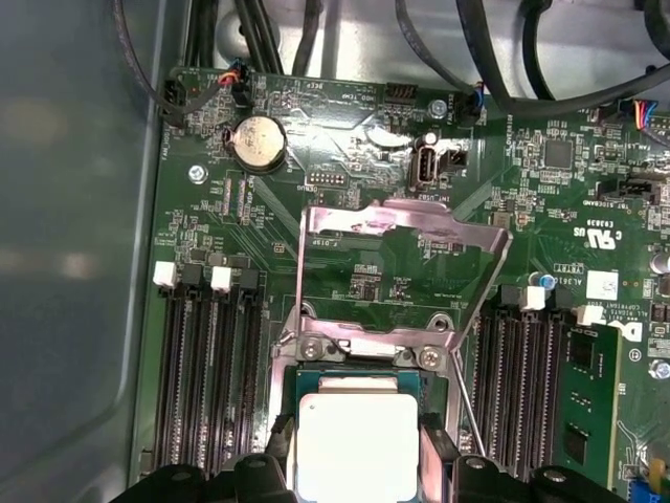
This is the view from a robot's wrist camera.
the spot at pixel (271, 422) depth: 16.4 centimeters
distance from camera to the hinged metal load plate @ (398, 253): 16.9 centimeters
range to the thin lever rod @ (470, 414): 16.5 centimeters
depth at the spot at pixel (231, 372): 16.3 centimeters
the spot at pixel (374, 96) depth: 17.0 centimeters
